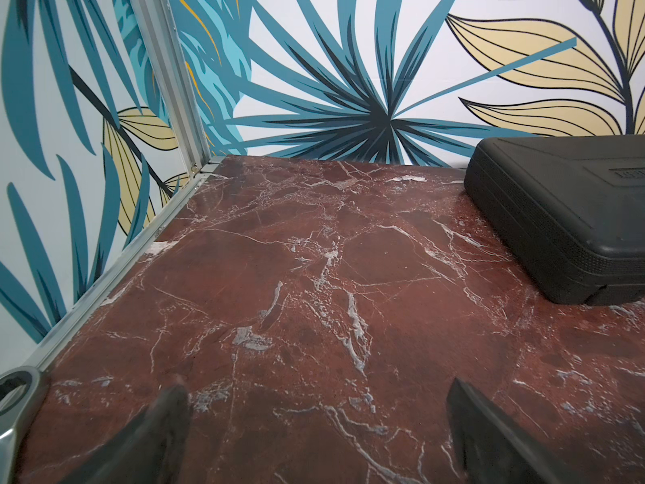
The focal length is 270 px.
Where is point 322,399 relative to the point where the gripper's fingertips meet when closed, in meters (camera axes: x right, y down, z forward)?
(0.001, 0.047, 0.085)

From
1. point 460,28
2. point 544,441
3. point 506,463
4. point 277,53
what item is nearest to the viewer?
point 506,463

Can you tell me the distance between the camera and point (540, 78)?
352mm

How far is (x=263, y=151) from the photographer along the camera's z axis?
45.5 centimetres

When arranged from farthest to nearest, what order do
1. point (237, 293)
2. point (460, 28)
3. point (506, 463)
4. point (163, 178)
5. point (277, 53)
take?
point (163, 178) > point (277, 53) > point (460, 28) > point (237, 293) > point (506, 463)

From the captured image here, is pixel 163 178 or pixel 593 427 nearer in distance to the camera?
pixel 593 427

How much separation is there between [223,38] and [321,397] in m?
0.43

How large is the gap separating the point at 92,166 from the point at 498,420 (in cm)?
40.0

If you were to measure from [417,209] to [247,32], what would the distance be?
31.3 cm

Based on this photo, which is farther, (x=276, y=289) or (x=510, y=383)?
(x=276, y=289)

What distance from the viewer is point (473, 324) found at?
0.723 ft

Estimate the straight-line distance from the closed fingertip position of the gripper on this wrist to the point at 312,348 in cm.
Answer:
11.3

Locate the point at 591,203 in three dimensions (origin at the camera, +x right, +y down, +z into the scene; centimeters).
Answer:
(21.8, -2.9, 22.3)

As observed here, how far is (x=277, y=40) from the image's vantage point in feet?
1.19

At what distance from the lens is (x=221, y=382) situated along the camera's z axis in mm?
188

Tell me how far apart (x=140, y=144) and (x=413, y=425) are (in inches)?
16.82

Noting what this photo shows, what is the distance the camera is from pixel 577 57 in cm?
33.5

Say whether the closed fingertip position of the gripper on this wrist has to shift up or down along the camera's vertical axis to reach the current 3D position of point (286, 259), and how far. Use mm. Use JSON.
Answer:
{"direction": "up", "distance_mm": 33}

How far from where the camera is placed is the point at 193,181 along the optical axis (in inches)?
16.23

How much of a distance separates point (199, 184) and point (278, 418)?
324mm

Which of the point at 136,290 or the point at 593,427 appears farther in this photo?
the point at 136,290

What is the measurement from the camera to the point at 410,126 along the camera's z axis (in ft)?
1.33

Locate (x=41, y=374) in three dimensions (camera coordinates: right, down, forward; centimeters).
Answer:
(-19.0, 8.4, 18.1)

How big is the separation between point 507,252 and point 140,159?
460mm

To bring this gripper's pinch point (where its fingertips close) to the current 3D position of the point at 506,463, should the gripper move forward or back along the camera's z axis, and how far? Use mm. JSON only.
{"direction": "back", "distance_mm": 28}

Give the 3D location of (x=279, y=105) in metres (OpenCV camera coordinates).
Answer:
(-0.065, -0.194, 0.409)

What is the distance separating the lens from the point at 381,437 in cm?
16.5
